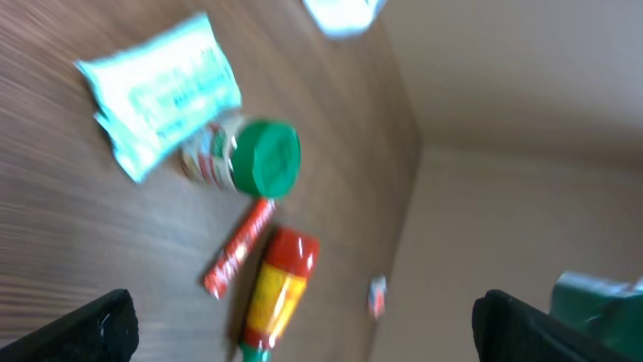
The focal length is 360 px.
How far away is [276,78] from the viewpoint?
1.335 feet

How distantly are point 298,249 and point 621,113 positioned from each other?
27.10 inches

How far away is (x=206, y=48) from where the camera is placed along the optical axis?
27.4 cm

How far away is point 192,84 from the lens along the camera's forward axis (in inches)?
10.59

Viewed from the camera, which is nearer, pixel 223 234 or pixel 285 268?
pixel 223 234

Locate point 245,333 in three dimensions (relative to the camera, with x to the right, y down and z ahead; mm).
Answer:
(-89, 179, 414)

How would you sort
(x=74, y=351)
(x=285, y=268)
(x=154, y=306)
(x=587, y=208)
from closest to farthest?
(x=74, y=351) → (x=154, y=306) → (x=285, y=268) → (x=587, y=208)

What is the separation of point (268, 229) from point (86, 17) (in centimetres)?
28.6

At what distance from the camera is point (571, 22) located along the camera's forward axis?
0.538 metres

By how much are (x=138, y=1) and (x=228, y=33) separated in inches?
3.62

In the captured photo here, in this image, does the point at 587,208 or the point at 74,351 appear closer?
the point at 74,351

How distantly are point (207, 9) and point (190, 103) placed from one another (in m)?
0.098

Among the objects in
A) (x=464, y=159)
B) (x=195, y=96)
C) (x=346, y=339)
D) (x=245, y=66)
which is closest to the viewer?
(x=195, y=96)

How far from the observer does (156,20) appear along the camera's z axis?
0.267 meters

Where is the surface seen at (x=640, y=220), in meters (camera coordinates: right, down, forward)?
(0.695, 0.086, 0.797)

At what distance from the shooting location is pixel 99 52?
23.5 cm

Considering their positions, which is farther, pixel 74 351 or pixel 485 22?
pixel 485 22

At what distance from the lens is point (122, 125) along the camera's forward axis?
0.232 metres

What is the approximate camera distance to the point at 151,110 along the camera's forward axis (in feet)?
0.805

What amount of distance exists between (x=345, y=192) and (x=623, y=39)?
47.4 cm

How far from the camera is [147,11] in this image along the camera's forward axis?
0.260 m

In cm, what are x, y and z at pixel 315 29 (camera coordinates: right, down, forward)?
(-0.7, -19.6, 46.3)

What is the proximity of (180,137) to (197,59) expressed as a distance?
6.2 cm
